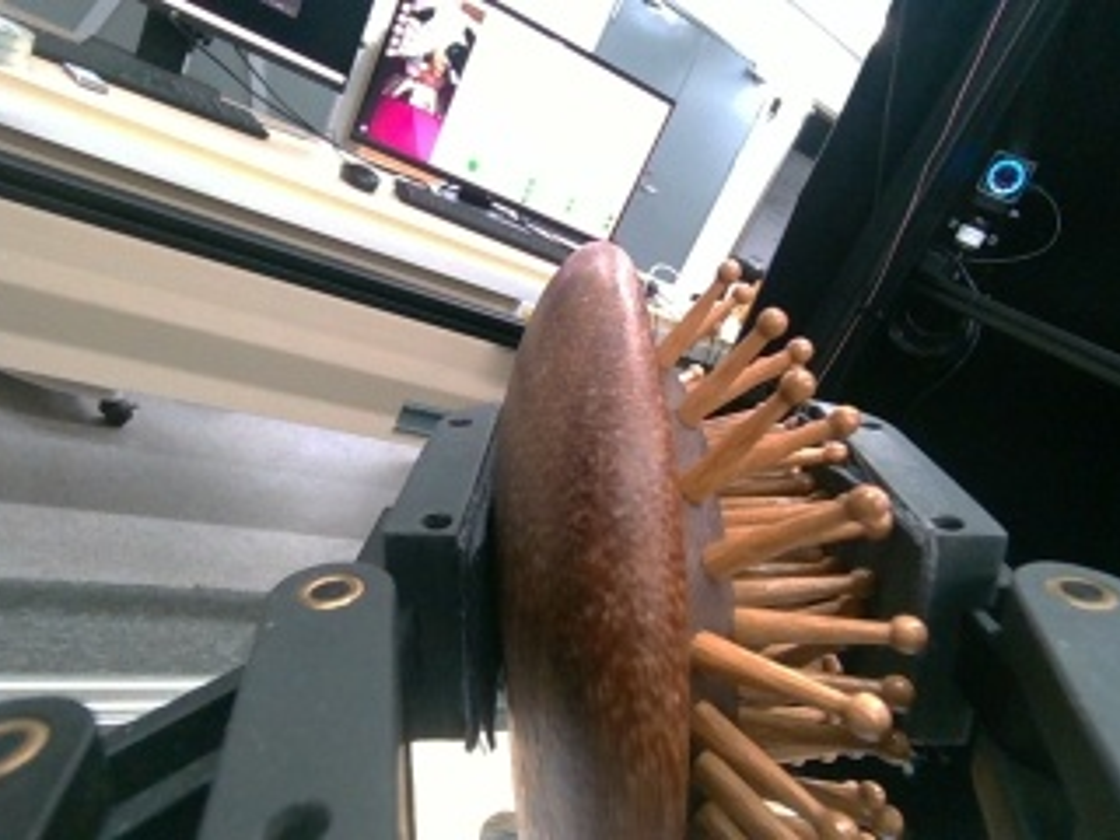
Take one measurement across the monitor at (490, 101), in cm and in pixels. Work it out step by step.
Physical size ≈ 60.3 cm
Edge pixels: (382, 54), (642, 168)
Apparent size = √((642 − 382)² + (168 − 54)²) = 284 px
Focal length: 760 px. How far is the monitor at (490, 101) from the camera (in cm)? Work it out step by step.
Depth = focal length × physical size ÷ apparent size = 760 × 60.3 ÷ 284 = 161.4 cm
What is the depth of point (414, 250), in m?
1.232
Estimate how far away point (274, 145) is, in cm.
132.0
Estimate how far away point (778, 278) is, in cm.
131.9
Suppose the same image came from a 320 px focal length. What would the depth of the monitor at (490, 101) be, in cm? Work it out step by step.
Depth = focal length × physical size ÷ apparent size = 320 × 60.3 ÷ 284 = 67.9 cm
